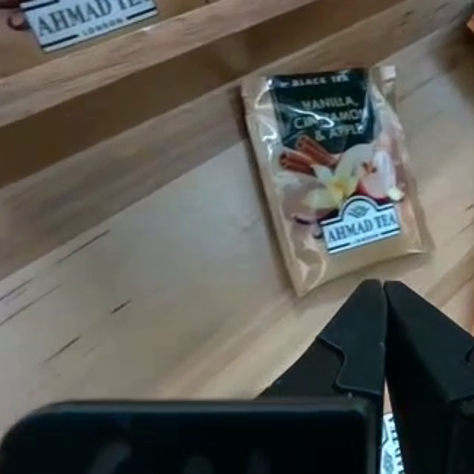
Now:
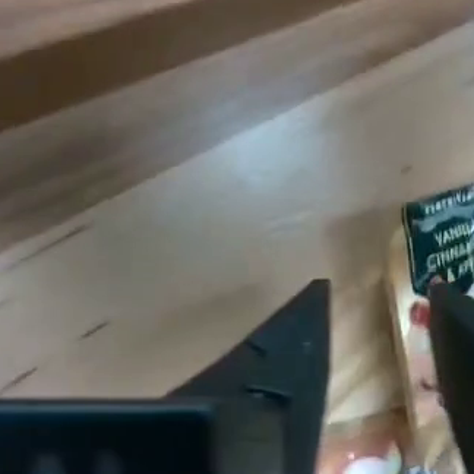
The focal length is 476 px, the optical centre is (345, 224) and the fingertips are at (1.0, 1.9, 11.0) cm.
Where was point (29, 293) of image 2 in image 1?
[71, 281]
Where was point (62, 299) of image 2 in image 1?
[94, 285]
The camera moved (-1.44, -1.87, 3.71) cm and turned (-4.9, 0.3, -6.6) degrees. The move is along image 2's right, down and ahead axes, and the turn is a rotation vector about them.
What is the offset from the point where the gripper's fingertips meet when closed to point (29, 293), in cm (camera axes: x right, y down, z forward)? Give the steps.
Same point in image 1: (71, 281)
Lens distortion: small
Without the rotation = (71, 281) rotated by (4.9, -0.3, 6.6) degrees = (66, 208)
Parallax in y = 208 - 293 = -85 px
Pixels from centre = 208 - 224 = -16 px
Depth = (focal length * move down - pixels from centre * move ahead) / parallax = (476 * (-1.87) - (-16) * 3.71) / (-85) = (-890.12 - (-59.36)) / (-85) = -830.76 / (-85) = 9.8 cm
Right of the camera = (x - centre x) * depth / focal length = (29 - 345) * 9.8 / 476 = -6.5 cm
Down from the camera = (y - centre y) * depth / focal length = (293 - 224) * 9.8 / 476 = 1.4 cm
From the fingertips = (right, down, depth) - fingertips = (-6.5, 1.4, 9.8) - (1.0, 1.9, 11.0) = (-7.5, -0.5, -1.2) cm
Between the fingers? no
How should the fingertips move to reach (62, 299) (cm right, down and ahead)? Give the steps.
Same point in image 1: (94, 285)
Lens distortion: small
Without the rotation = (94, 285) rotated by (4.9, -0.3, 6.6) degrees = (89, 215)
Parallax in y = 215 - 299 = -84 px
Pixels from centre = 215 - 224 = -9 px
Depth = (focal length * move down - pixels from centre * move ahead) / parallax = (476 * (-1.87) - (-9) * 3.71) / (-84) = (-890.12 - (-33.39)) / (-84) = -856.73 / (-84) = 10.2 cm
Right of the camera = (x - centre x) * depth / focal length = (62 - 345) * 10.2 / 476 = -6.1 cm
Down from the camera = (y - centre y) * depth / focal length = (299 - 224) * 10.2 / 476 = 1.6 cm
From the fingertips = (right, down, depth) - fingertips = (-6.1, 1.6, 10.2) - (1.0, 1.9, 11.0) = (-7.1, -0.3, -0.8) cm
Between the fingers? no
